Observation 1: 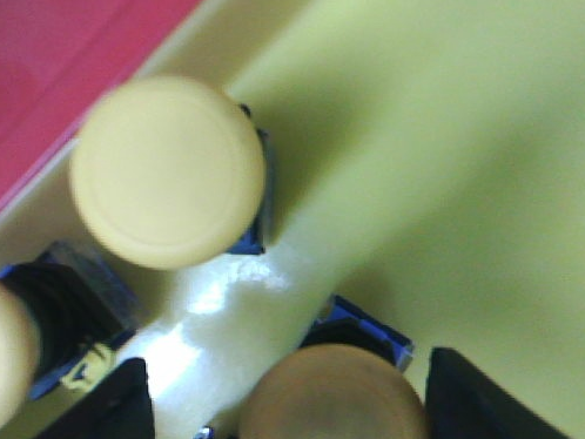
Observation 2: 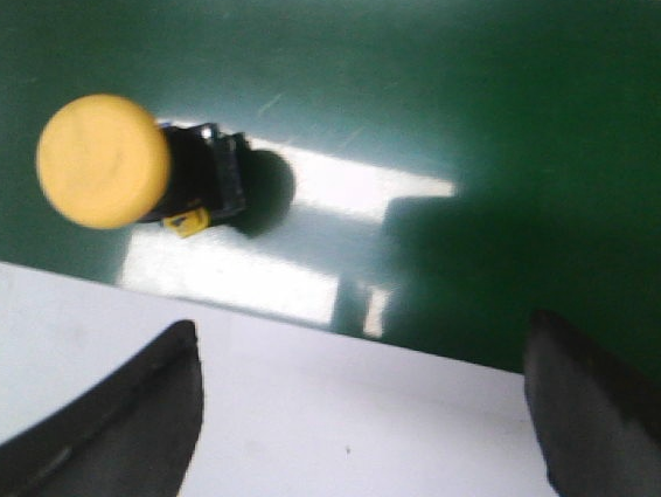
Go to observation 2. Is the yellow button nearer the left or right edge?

Left

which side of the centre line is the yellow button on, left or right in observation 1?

Left

